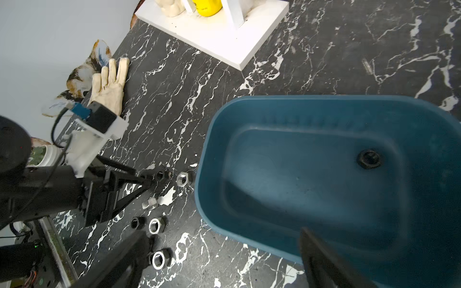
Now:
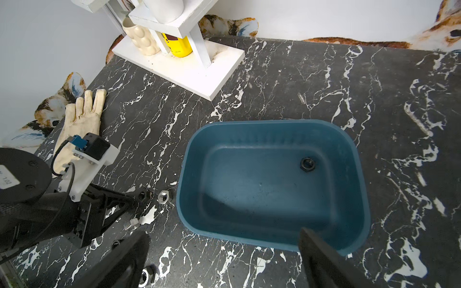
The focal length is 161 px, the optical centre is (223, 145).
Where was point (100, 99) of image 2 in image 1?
[123, 68]
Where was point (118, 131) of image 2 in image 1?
[140, 103]
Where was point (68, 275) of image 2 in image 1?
[95, 241]
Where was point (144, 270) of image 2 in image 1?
[159, 253]
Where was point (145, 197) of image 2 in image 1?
[163, 177]
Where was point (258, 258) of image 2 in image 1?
[288, 266]
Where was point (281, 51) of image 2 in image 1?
[341, 0]
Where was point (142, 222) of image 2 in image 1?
[160, 203]
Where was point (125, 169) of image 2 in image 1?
[146, 145]
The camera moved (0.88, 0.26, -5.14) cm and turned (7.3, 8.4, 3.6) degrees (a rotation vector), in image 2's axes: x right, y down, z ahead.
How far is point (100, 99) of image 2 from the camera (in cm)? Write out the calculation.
In image 1: (123, 68)
Lens distortion: small, but non-square pixels can throw off triangulation
Estimated depth ≈ 48.5 cm
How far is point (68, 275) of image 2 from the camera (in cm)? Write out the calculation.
In image 1: (95, 241)
Lens distortion: small, but non-square pixels can throw off triangulation
Estimated depth ≈ 30.7 cm
